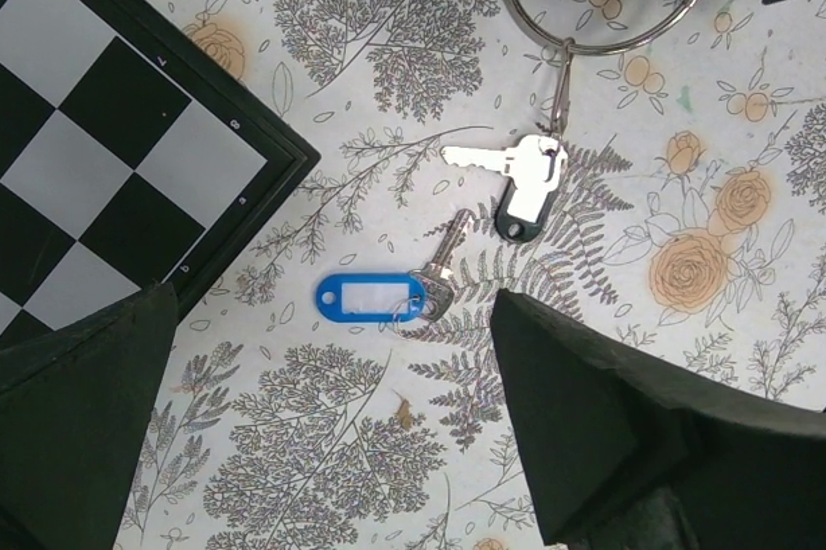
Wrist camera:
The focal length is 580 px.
> Is it accurate to tell a viewer of this photo that the slim clip sits on the left side of the blue-tagged key at <373, 297>?
no
> Listing them left to right as the camera sees them, which should I name first, the blue-tagged key at <373, 297> or the slim clip?
the blue-tagged key
> If the photo is trimmed a little at a time from the bottom, which of the blue-tagged key at <373, 297> or the black-headed key at <513, 174> gets cut off first?
the blue-tagged key
